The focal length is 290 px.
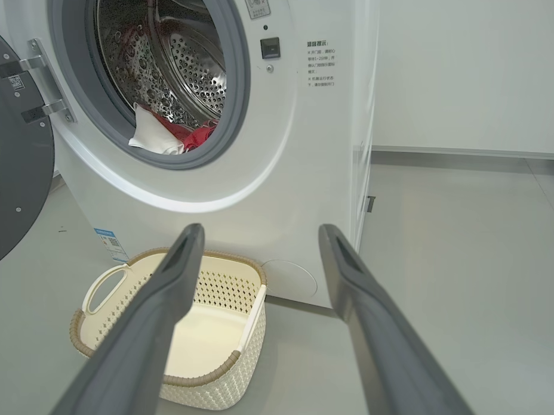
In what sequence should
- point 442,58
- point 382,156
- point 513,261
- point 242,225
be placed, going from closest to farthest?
point 242,225 → point 513,261 → point 442,58 → point 382,156

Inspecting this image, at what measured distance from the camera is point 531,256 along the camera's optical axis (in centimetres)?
55.1

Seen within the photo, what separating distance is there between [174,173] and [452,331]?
46.9 centimetres

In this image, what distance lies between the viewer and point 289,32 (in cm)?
26.7

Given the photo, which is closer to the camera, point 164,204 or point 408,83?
point 164,204

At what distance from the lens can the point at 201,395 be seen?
0.32m

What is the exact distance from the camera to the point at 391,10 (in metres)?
0.67

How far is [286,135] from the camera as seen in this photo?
0.32 metres

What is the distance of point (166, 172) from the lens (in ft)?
1.42

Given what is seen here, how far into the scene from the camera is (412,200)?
0.72 metres

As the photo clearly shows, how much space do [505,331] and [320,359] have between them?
0.870 feet

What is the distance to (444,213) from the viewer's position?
2.207ft

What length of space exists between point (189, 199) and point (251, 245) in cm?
11.9

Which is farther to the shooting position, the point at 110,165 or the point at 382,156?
the point at 382,156

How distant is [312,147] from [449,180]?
1.967 feet

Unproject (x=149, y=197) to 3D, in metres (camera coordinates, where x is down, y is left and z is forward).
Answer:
(-0.017, 0.209, 0.465)

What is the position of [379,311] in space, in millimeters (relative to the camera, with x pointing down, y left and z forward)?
(23, -23, 69)

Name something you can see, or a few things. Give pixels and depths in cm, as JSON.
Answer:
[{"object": "white cloth", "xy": [151, 138], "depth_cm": 43.5}, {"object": "white washing machine", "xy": [310, 140], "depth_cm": 31.5}]
